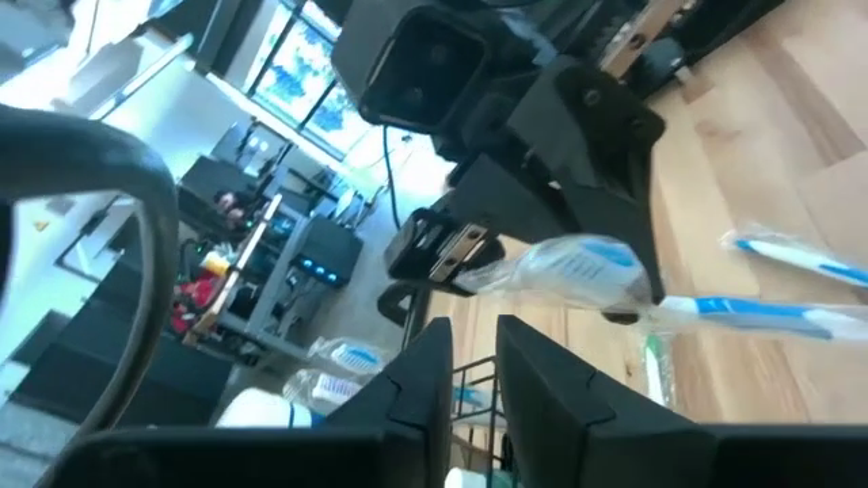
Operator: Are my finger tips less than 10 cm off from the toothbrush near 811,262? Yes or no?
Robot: no
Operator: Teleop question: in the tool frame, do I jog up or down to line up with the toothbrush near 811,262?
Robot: down
